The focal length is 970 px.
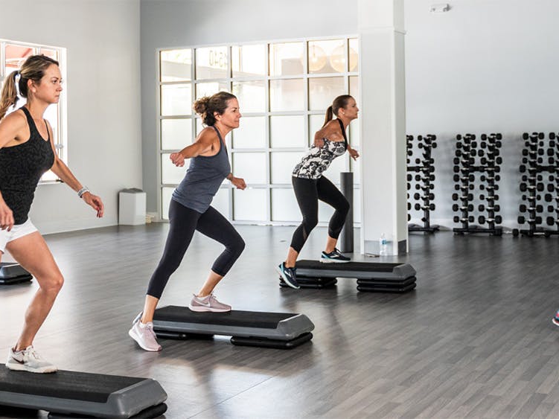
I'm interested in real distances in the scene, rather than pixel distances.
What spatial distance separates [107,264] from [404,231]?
3.03 m

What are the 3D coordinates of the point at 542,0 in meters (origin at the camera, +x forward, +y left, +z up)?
(11.96, -3.14, 2.51)

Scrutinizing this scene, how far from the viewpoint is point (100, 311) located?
6114 mm

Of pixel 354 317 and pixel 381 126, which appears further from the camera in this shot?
pixel 381 126

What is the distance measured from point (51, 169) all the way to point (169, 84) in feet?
34.2

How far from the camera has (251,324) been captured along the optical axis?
4938 mm

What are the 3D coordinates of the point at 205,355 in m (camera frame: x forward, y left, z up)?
(4.74, 0.36, -0.72)

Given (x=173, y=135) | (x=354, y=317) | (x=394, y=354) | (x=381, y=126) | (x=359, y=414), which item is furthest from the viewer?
(x=173, y=135)

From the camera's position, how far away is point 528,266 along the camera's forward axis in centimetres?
861

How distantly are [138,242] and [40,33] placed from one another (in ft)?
10.1

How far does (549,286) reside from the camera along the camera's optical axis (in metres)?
7.26

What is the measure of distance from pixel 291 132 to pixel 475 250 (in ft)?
13.5

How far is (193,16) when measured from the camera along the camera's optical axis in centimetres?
1382

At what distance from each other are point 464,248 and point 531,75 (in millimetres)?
2989

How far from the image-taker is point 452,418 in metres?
3.57

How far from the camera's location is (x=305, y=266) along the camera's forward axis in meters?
7.13

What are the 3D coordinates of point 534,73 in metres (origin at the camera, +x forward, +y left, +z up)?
(12.05, -3.07, 1.65)

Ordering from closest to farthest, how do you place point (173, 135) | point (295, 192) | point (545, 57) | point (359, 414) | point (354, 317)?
point (359, 414) → point (354, 317) → point (295, 192) → point (545, 57) → point (173, 135)

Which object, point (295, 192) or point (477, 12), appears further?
point (477, 12)

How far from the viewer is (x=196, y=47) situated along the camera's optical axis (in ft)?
45.5

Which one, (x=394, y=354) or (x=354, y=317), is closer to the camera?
(x=394, y=354)

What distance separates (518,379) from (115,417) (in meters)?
1.80

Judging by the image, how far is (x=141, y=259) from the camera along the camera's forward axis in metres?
9.24
